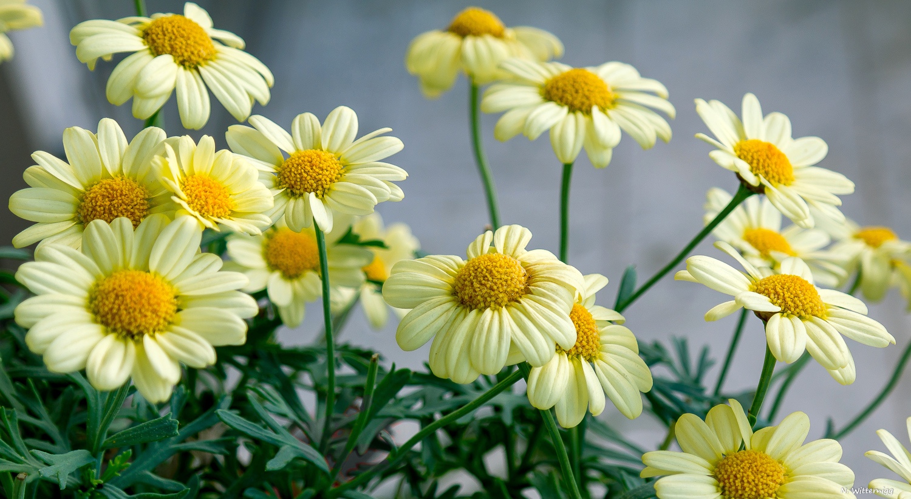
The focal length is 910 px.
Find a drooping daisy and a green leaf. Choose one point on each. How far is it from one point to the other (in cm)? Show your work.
Drooping daisy: at (132, 304), depth ~ 15.3 cm
Green leaf: at (144, 433), depth ~ 17.7 cm
Gap in the image plane ~ 2.7 cm
Depth gap = 17.7 - 15.3 = 2.4 cm
Straight-line distance = sqrt(gap in the image plane**2 + depth gap**2) = sqrt(2.7**2 + 2.4**2) = 3.6 cm
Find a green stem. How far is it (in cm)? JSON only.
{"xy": [328, 341], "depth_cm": 19.5}
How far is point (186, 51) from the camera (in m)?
0.198
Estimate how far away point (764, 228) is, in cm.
24.8
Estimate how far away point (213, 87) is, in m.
0.197
